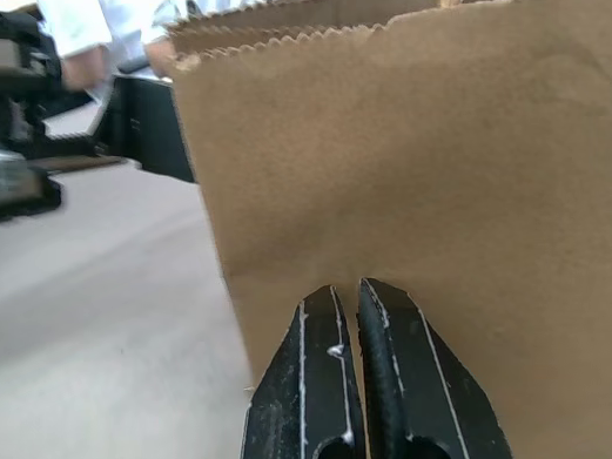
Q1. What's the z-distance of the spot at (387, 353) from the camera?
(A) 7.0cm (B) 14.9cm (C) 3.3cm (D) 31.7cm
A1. (A)

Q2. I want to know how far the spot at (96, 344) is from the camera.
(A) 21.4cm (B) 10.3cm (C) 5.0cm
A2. (A)

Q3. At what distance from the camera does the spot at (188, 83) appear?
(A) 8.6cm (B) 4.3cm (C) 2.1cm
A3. (A)

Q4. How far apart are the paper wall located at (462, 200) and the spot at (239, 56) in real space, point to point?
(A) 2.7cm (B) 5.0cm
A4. (B)

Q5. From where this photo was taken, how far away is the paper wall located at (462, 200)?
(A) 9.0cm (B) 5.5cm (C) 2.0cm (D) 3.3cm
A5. (A)

